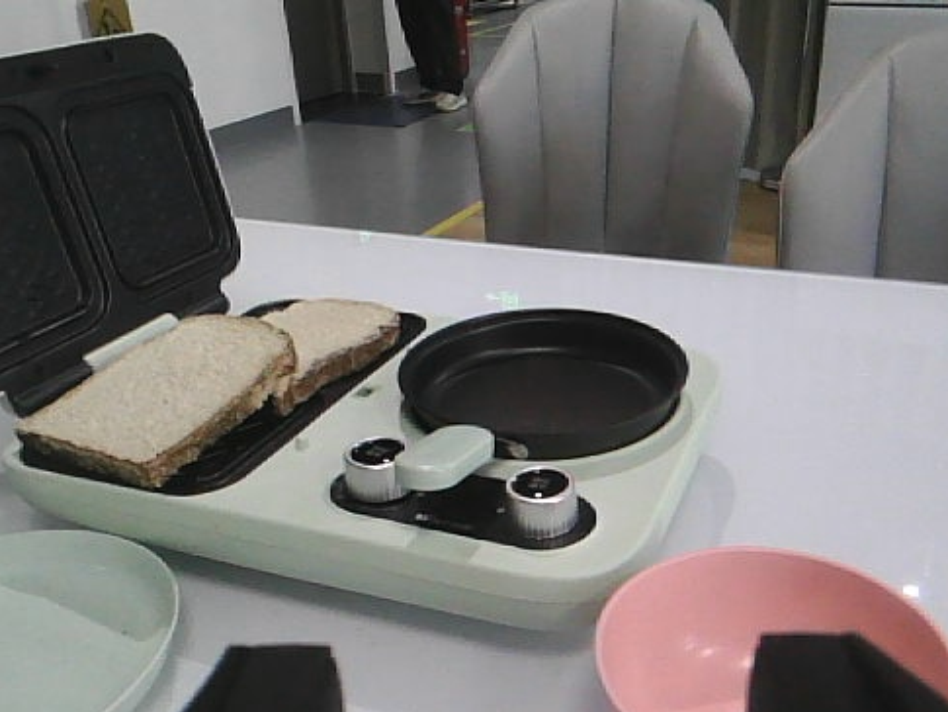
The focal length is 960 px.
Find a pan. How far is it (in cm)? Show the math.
Pixel: (563, 382)
Edges: (399, 384), (683, 384)
Size in pixels = 683 - 399 = 284 px
Physical size ≈ 15.7 cm
Distance = focal length × physical size / size in pixels = 960 × 15.7 / 284 = 53.1 cm
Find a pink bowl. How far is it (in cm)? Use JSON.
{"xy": [681, 626], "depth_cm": 40.7}
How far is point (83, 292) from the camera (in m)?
0.585
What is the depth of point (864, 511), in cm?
54.5
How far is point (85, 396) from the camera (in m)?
0.533
